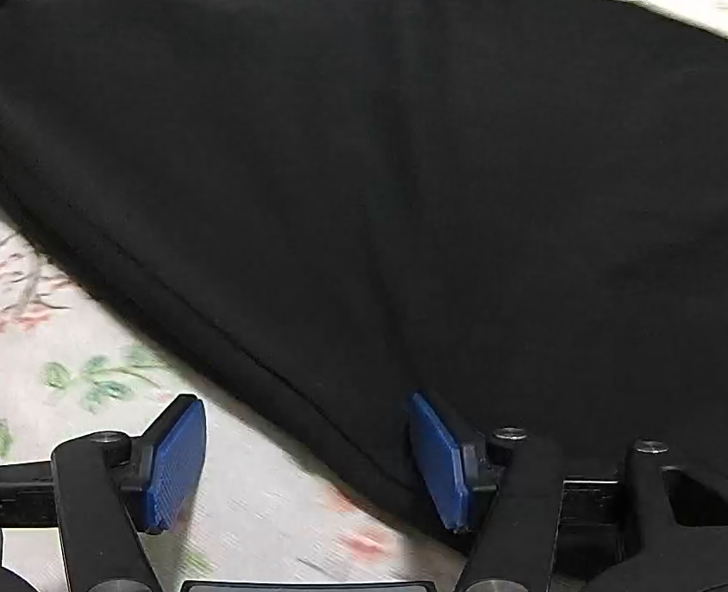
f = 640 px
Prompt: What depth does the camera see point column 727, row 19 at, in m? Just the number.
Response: 0.320

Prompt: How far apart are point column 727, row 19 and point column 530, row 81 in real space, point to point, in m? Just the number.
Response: 0.193

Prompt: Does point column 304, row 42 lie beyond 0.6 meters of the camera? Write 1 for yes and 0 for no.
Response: 0

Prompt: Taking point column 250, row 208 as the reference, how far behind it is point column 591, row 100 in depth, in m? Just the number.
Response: 0.033

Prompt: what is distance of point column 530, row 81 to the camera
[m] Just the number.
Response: 0.239

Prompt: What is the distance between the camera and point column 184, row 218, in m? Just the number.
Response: 0.195

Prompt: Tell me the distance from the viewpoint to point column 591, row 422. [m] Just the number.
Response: 0.150

